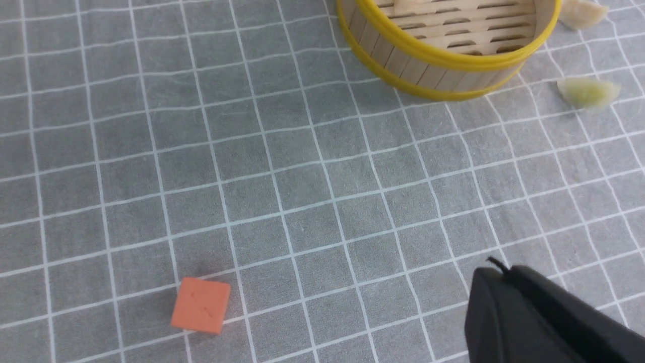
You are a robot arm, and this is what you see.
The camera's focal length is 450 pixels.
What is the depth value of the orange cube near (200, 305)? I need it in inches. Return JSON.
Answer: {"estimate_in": 13.5}
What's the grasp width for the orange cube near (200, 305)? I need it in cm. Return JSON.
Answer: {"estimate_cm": 3.7}
